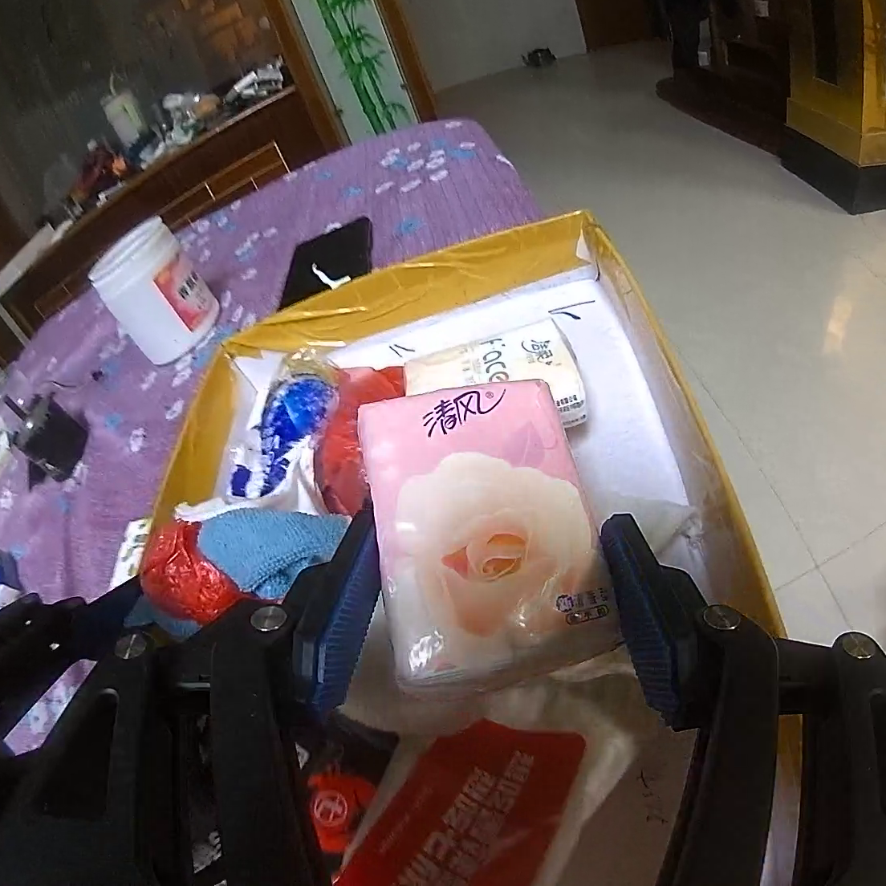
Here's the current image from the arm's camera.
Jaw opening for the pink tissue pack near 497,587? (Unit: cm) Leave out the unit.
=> 5.1
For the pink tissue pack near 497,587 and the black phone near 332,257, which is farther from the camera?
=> black phone
